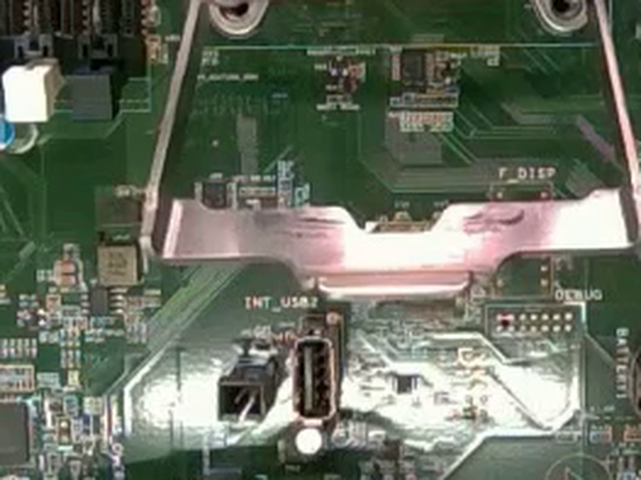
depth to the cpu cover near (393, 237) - 0.17 m
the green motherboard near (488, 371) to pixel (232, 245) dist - 0.05 m
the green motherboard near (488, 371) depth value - 0.17 m
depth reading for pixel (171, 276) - 0.17 m
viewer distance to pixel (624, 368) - 0.17 m
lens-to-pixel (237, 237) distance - 0.17 m
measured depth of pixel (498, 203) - 0.16 m
